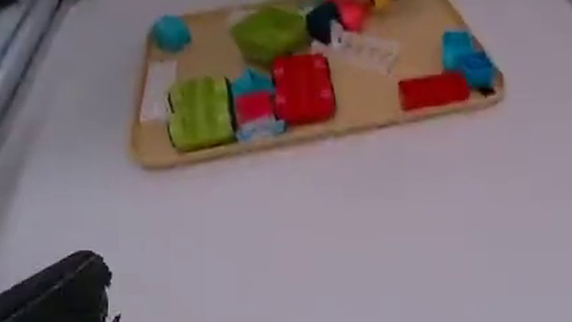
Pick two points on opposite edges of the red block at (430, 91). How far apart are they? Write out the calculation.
True size ≈ 6.7 cm
Endpoints: (401, 97), (467, 84)
Size in the image = √((467 − 401)² + (97 − 84)²) = 67 px
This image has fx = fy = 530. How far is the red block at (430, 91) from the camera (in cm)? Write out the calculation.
Distance = focal length × true size / size in the image = 530 × 6.7 / 67 = 53.0 cm
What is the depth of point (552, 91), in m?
0.545
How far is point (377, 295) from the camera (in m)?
0.379
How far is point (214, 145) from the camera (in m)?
0.494
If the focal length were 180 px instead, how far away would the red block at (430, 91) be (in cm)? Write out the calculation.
Distance = focal length × true size / size in the image = 180 × 6.7 / 67 = 18.0 cm
